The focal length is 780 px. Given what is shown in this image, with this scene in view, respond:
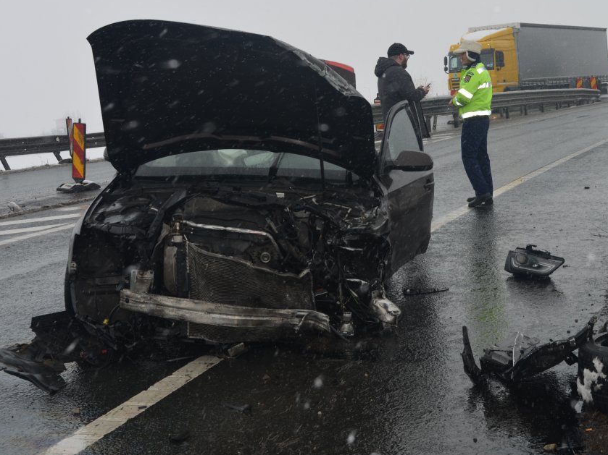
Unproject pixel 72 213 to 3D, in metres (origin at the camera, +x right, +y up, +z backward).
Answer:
(-3.33, 0.20, -11.50)

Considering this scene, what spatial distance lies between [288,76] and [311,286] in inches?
51.9

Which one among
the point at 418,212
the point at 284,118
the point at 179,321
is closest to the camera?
the point at 179,321

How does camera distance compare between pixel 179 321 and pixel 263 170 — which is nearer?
pixel 179 321

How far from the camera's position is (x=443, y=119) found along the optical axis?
3211 centimetres

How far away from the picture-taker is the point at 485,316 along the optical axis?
517 cm

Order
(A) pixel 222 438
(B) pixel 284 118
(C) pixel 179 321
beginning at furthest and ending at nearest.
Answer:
1. (B) pixel 284 118
2. (C) pixel 179 321
3. (A) pixel 222 438

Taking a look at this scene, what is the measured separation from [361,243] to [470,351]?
3.17 feet

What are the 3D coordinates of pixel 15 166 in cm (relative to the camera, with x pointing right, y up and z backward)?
(-809, 173, -2260)

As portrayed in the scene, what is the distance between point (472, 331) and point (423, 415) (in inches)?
51.5

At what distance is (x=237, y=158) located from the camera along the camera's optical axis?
5.53m

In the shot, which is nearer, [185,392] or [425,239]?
[185,392]

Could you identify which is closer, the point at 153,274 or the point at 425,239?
the point at 153,274

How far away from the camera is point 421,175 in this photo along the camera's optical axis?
20.5ft

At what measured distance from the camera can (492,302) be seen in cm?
550

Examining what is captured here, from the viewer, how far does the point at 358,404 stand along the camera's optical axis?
3859mm

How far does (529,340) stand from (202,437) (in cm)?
179

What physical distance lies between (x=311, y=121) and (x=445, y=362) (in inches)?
69.0

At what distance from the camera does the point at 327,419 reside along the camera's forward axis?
371 cm

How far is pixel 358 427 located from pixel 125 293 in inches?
57.4

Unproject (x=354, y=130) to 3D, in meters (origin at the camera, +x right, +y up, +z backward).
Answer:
(0.32, 0.61, -4.93)

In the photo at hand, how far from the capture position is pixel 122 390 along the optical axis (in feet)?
13.9

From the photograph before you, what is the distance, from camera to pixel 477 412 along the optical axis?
3680 millimetres
